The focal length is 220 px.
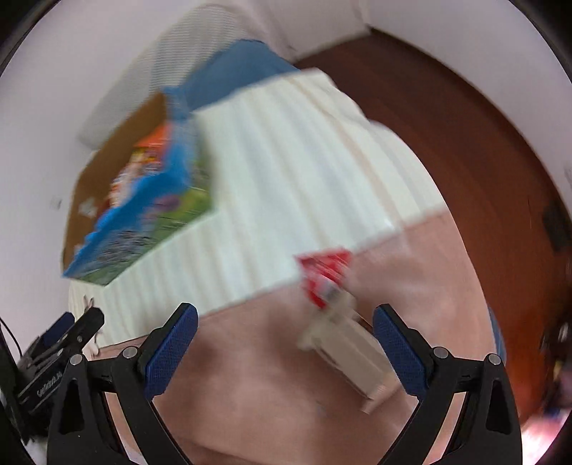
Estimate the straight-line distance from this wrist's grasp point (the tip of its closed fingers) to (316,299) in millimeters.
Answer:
104

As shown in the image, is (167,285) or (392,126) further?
(392,126)

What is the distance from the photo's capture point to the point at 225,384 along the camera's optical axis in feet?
0.77

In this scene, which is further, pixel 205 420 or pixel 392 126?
pixel 392 126

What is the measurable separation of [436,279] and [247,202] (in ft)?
0.79

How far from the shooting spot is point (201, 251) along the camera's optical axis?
29.1cm

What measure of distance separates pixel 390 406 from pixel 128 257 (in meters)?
0.43

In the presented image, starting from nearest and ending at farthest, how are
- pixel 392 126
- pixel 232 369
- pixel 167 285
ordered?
pixel 232 369 < pixel 167 285 < pixel 392 126

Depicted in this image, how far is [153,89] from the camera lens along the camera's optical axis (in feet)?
3.53

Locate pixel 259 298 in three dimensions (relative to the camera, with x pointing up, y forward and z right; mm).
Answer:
(-67, 257, -28)

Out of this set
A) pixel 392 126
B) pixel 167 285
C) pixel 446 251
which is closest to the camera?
pixel 446 251

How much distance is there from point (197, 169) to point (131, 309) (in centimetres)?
27.4

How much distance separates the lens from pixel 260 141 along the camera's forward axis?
0.29 metres

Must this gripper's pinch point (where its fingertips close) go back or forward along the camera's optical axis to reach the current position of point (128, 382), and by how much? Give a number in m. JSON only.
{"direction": "back", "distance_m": 0.082}

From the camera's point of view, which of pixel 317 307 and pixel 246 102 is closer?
pixel 317 307

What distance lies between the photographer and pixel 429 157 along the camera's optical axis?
862 millimetres

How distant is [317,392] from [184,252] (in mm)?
252

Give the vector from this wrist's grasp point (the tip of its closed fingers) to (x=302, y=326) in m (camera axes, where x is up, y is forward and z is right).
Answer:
(-0.056, 0.099, 0.020)

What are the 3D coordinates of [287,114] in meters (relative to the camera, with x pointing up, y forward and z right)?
(0.187, 0.289, 0.007)

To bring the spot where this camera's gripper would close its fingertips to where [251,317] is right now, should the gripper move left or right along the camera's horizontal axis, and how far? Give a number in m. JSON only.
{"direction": "left", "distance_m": 0.039}

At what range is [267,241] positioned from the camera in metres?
0.26

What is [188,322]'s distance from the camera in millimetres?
96

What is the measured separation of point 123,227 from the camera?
0.25 m

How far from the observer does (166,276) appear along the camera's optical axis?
30.2 cm

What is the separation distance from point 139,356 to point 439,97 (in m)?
1.61

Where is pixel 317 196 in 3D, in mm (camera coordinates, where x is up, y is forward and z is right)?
(50, 246, 39)

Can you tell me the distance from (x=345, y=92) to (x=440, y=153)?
69.2 cm
